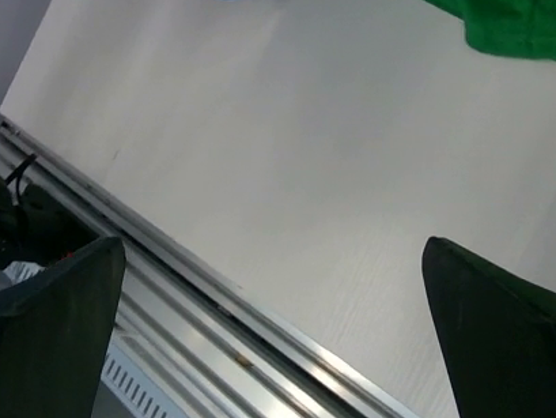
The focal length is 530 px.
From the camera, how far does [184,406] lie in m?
0.509

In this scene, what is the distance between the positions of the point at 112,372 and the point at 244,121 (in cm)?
29.5

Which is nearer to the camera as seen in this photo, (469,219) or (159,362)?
(469,219)

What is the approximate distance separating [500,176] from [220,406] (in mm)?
311

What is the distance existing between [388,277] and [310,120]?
162mm

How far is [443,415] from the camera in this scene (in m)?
0.393

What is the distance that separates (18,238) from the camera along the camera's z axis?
563mm

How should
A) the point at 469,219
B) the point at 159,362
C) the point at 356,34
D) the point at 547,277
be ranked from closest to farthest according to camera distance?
the point at 547,277 < the point at 469,219 < the point at 356,34 < the point at 159,362

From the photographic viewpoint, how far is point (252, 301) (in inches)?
19.51

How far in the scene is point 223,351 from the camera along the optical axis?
49.9cm

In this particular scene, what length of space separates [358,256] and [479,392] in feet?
1.106

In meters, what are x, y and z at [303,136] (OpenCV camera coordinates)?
(0.024, -0.068, 0.497)

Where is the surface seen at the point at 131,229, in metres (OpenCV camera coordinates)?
(-0.165, 0.022, 0.599)

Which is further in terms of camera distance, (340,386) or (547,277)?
(340,386)

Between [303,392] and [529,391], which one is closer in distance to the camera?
[529,391]

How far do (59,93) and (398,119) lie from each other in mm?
487

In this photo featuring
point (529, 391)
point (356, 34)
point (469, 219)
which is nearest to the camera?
point (529, 391)

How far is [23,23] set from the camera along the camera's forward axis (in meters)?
0.802

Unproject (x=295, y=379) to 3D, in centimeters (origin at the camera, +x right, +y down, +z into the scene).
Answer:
(1.5, 14.3, 46.0)

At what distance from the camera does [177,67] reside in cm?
60.2

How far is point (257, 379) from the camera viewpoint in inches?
18.72

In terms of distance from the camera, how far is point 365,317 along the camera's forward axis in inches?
17.17

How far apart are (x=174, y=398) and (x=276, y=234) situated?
0.607 ft
